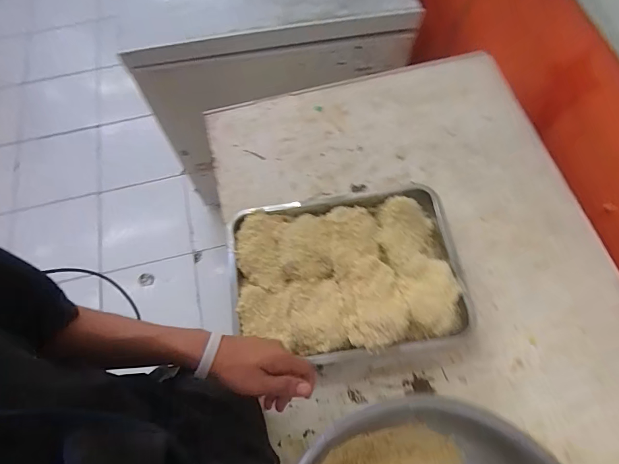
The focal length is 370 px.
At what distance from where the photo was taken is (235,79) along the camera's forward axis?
3.644 feet

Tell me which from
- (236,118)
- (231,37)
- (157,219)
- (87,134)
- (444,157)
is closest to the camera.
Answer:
(444,157)

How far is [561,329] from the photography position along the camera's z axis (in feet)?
2.073

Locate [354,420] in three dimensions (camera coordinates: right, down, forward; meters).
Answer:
(0.058, 0.243, 0.485)

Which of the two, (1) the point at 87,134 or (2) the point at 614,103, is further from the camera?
(1) the point at 87,134

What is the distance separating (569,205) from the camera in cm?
70.8

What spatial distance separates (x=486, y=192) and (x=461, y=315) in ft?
0.880

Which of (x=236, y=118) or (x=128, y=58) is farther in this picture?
(x=128, y=58)

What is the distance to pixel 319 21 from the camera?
94.3cm

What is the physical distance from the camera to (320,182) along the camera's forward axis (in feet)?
2.463

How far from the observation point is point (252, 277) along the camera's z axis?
646mm

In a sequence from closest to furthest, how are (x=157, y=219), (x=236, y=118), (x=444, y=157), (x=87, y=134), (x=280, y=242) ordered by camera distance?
(x=280, y=242) → (x=444, y=157) → (x=236, y=118) → (x=157, y=219) → (x=87, y=134)

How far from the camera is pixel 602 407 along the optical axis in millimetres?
592

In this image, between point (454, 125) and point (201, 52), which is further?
point (201, 52)

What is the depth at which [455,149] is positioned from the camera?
77.6 cm

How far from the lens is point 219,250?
1631 mm

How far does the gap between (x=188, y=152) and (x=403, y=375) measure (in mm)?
1063

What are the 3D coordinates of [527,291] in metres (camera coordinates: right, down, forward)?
(0.374, 0.103, 0.648)

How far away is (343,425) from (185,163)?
117.4 centimetres

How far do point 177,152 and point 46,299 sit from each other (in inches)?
42.30

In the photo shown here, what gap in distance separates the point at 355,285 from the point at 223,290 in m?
1.091

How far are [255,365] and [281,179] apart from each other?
0.421 m

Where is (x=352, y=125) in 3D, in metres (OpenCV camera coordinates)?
(0.092, -0.230, 0.813)
